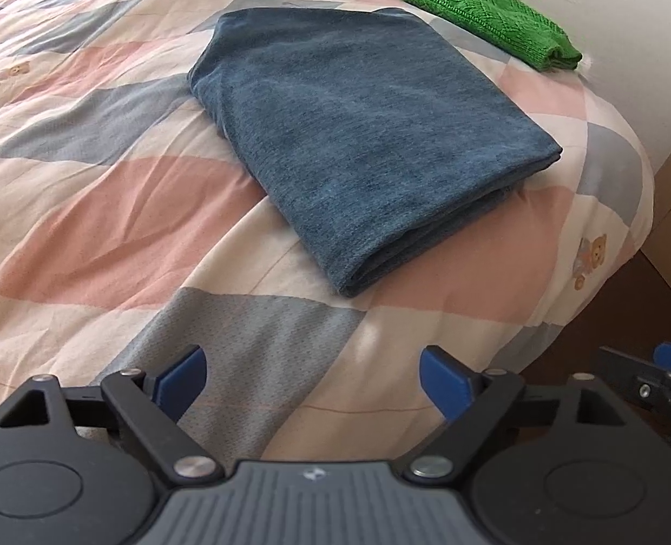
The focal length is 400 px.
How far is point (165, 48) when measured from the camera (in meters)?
0.368

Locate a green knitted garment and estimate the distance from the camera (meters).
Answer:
(489,19), 0.473 meters

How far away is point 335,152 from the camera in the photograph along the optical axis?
0.808ft

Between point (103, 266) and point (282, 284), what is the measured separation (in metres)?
0.115

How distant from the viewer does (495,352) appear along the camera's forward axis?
0.876 feet

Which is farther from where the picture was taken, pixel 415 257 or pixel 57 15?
pixel 57 15

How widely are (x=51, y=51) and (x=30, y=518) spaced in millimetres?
561

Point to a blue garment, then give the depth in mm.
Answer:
(353, 137), 251 mm

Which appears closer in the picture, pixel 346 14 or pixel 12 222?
pixel 12 222

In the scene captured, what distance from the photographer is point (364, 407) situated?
21.4cm

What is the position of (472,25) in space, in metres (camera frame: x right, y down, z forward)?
(0.210, -0.366, 0.494)

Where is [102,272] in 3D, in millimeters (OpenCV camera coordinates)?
(-144, 1, 219)

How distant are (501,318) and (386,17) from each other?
297 mm

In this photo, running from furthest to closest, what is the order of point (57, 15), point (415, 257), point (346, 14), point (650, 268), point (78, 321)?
point (650, 268) > point (57, 15) > point (346, 14) > point (415, 257) > point (78, 321)

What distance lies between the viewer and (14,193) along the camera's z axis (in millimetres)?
221

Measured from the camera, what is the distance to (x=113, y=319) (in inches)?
7.88

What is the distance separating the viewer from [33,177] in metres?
0.235

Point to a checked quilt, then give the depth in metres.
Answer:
(50,191), 0.232 metres

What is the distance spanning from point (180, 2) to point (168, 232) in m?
0.398

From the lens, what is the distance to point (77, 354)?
0.180 meters
